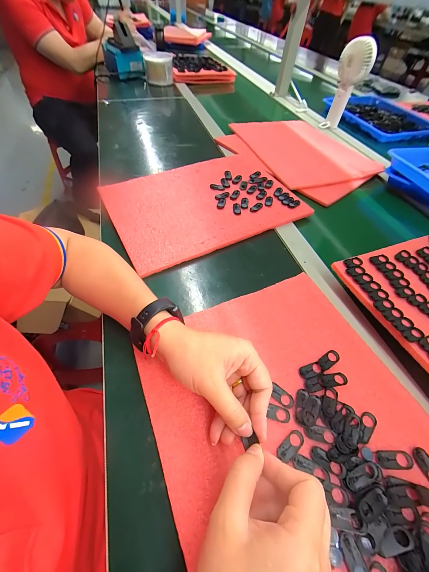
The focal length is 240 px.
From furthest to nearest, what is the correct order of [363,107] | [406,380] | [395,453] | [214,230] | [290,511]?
[363,107] > [214,230] > [406,380] > [395,453] > [290,511]

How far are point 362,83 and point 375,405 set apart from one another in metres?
1.461

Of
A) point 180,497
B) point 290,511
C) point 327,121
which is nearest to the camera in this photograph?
point 290,511

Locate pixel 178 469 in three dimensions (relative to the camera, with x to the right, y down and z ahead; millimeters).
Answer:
(-32, 165, 212)

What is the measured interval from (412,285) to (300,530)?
0.322 meters

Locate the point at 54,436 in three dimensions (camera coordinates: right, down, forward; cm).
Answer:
(-13.7, 12.9, 20.3)

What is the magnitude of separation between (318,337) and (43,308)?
57.8 cm

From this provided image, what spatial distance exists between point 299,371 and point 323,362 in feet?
0.104

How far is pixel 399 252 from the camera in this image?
0.356 m

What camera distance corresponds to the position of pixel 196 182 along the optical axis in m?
0.496

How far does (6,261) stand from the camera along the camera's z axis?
0.710 feet

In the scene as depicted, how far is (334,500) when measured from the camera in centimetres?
20.2

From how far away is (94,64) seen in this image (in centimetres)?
107.1

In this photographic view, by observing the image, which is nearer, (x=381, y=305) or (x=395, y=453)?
(x=395, y=453)

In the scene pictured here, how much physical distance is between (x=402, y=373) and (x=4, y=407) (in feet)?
1.280

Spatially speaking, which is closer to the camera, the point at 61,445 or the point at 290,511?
the point at 290,511

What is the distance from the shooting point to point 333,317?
1.030 feet

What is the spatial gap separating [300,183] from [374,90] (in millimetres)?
1037

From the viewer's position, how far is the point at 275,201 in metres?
0.467

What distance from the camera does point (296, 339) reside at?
0.963 ft

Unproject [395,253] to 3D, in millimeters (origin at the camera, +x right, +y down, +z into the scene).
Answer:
(271, -50, 354)

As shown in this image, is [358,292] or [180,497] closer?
[180,497]

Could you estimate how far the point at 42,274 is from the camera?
25.1cm
